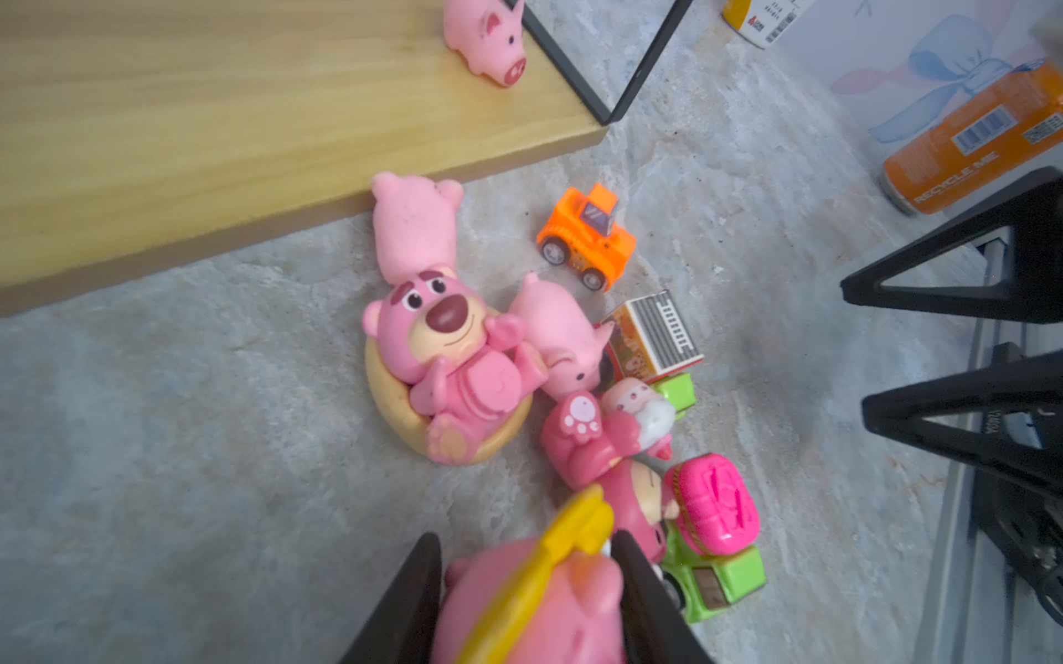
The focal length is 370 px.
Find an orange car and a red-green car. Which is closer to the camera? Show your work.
Orange car: at (588, 239), depth ≈ 16.9 cm
Red-green car: at (739, 575), depth ≈ 12.2 cm
Comparison: 12.2 < 16.9
Closer: red-green car
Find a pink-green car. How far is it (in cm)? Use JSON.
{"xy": [712, 535], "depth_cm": 12.0}
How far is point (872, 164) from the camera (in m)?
0.386
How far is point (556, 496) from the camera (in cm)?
14.1
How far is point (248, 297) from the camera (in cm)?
12.9
